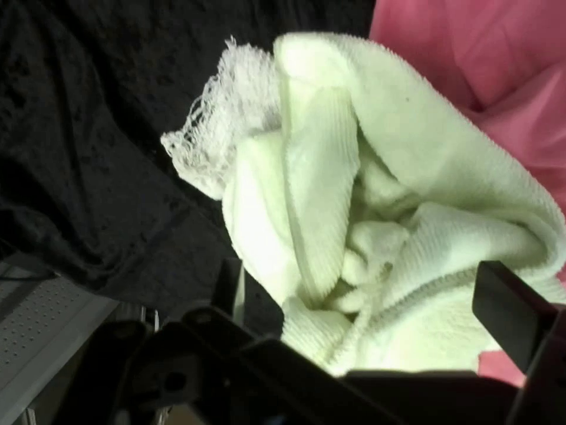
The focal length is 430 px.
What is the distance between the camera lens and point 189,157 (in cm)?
32.7

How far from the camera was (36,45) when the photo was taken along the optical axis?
0.338 metres

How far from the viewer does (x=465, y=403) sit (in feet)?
0.285

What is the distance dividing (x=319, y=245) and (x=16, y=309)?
1.194 metres

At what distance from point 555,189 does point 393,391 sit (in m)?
0.163

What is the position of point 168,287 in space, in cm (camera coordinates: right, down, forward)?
(-11.3, 7.4, 42.7)

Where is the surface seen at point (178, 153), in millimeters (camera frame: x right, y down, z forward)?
(-80, -45, 329)

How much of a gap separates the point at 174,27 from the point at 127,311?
128.1 cm

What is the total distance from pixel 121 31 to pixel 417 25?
209mm

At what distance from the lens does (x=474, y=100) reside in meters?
0.250

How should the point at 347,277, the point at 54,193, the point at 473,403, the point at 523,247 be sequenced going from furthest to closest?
the point at 54,193
the point at 347,277
the point at 523,247
the point at 473,403

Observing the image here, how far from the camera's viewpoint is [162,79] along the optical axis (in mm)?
327

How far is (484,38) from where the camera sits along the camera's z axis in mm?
227

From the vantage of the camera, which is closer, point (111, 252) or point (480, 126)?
point (480, 126)

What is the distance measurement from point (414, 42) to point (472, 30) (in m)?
0.036

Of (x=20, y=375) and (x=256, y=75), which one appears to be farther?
(x=20, y=375)

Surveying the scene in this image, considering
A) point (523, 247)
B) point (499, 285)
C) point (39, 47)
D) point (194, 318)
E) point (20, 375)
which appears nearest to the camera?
point (194, 318)

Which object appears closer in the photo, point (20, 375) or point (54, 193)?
point (54, 193)

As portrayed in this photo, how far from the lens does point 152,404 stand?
0.363ft

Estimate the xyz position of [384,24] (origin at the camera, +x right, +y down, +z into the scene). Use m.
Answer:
(0.061, -0.114, 0.263)

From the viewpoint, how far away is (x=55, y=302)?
118.8 centimetres

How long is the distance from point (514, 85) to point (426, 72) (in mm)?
53

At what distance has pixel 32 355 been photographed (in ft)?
3.438
